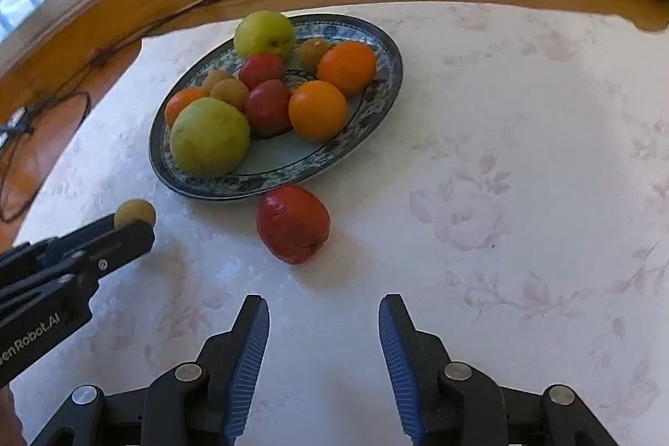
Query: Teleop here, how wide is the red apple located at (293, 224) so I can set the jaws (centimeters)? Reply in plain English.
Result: To fit around the red apple located at (293, 224), the fingers should spread 3.4 cm.
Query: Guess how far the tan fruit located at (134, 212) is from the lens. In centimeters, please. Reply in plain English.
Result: From the viewpoint of this photo, the tan fruit located at (134, 212) is 17.6 cm away.
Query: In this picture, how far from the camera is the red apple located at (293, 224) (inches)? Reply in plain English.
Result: The estimated depth of the red apple located at (293, 224) from the camera is 5.9 in.
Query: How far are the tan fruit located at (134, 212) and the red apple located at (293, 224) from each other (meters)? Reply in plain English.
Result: A string stretched from the tan fruit located at (134, 212) to the red apple located at (293, 224) would measure 0.095 m.
